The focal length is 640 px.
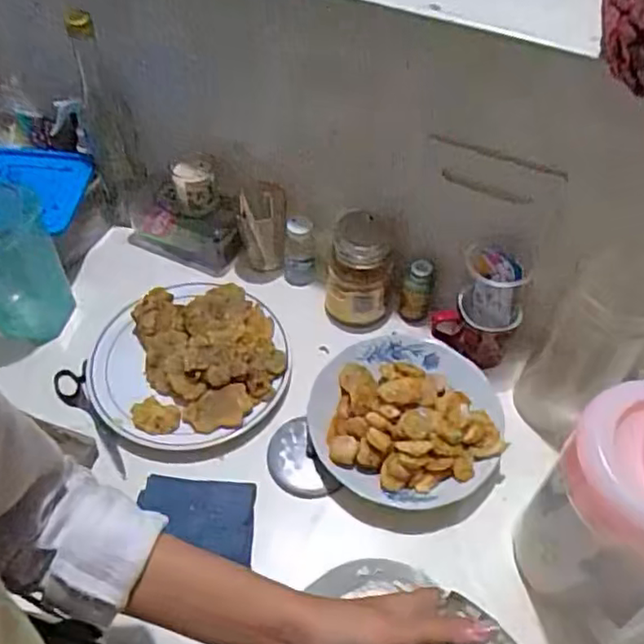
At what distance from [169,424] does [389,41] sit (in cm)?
42.7

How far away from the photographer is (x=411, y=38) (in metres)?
0.53

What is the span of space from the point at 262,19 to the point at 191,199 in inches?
9.39

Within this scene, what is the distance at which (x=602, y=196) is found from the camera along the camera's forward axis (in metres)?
0.59

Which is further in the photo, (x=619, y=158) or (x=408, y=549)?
(x=408, y=549)

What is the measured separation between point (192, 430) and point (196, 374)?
5.8cm

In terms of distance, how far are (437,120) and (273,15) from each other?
17.7 centimetres

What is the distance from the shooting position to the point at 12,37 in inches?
29.49

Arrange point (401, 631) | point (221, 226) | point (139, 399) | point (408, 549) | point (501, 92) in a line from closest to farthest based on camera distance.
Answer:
point (401, 631) < point (501, 92) < point (408, 549) < point (139, 399) < point (221, 226)

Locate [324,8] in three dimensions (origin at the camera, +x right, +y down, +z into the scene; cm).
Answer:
(0.2, -26.8, 54.8)

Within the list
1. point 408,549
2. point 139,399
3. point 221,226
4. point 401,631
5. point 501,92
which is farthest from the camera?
point 221,226

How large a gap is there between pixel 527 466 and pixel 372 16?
0.46 meters

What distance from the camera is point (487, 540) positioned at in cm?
63.4

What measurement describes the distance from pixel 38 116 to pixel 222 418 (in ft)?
1.53

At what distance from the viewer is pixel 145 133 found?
2.546ft

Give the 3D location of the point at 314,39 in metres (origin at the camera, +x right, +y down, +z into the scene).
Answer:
(-0.007, -0.258, 0.587)

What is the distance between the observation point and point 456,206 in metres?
0.66

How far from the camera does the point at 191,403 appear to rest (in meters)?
0.68

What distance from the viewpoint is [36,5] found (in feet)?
2.32

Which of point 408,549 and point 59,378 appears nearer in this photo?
point 408,549

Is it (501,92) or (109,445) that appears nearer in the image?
(501,92)

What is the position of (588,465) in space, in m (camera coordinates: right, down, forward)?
(0.188, 0.101, 0.453)

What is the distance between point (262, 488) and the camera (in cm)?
65.1
